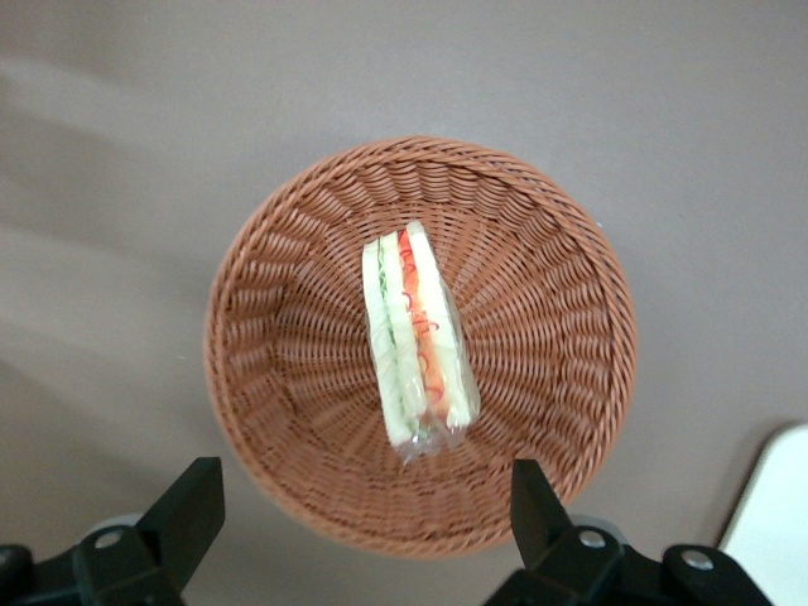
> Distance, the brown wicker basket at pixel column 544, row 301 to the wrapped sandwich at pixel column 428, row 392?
5.6 in.
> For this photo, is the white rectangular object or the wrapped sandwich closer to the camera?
The wrapped sandwich.
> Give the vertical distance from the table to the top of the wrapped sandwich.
5.2 in.
